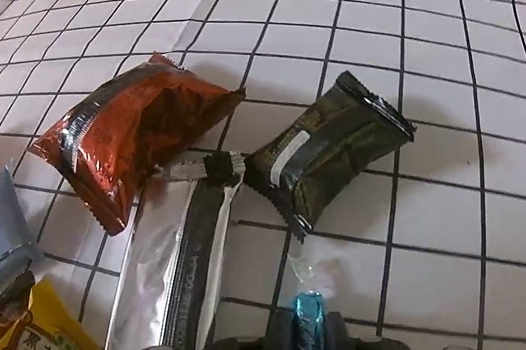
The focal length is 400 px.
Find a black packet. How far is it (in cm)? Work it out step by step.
Pixel: (327, 152)
Edges: (270, 201), (383, 99)
Size in pixels = sqrt((383 - 270)^2 + (201 - 99)^2) = 152 px
Physical size ≈ 7.2 cm
Depth = focal length * physical size / size in pixels = 400 * 7.2 / 152 = 18.9 cm
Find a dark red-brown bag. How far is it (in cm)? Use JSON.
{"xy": [127, 141], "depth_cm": 16.4}
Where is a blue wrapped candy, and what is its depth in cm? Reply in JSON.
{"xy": [308, 335], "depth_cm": 12.5}
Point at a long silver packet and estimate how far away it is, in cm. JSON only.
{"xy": [170, 271], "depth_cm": 16.1}
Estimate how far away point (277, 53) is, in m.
0.241
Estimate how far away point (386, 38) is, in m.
0.245
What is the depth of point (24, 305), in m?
0.152
